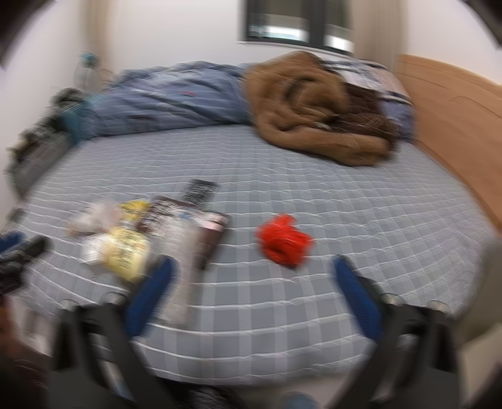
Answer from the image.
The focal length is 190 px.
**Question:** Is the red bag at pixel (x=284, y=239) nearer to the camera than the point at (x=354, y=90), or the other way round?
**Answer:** the red bag at pixel (x=284, y=239)

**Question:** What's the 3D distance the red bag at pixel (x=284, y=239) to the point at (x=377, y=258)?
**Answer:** 19.7 cm

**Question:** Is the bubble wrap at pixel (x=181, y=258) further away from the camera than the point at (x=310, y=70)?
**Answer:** no

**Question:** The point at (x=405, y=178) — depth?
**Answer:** 53.2 cm

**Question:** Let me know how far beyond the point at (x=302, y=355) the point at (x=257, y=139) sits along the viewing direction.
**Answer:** 54.1 cm

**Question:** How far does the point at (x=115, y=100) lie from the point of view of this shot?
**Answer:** 69.5 cm

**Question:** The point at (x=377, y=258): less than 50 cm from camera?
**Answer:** yes

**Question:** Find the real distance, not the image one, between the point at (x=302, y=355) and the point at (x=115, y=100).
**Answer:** 119.4 cm

